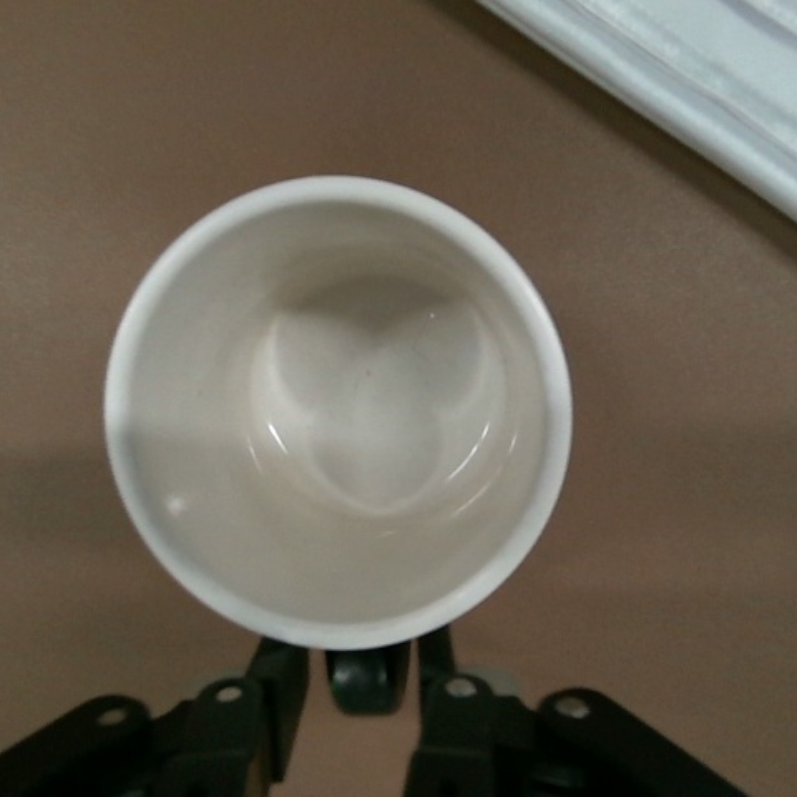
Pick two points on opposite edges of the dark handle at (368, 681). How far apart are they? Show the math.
True span ≈ 1.7 cm
Endpoints: (329, 686), (406, 677)
Span in pixels = √((406 - 329)² + (686 - 677)²) = 78 px
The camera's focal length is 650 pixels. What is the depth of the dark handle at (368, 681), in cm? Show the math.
Depth = focal length × true span / span in pixels = 650 × 1.7 / 78 = 14.2 cm
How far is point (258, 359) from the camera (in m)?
0.182
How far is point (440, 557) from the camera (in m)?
0.147
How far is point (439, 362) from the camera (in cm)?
18.5
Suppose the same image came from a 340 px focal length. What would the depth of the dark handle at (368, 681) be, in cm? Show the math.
Depth = focal length × true span / span in pixels = 340 × 1.7 / 78 = 7.4 cm
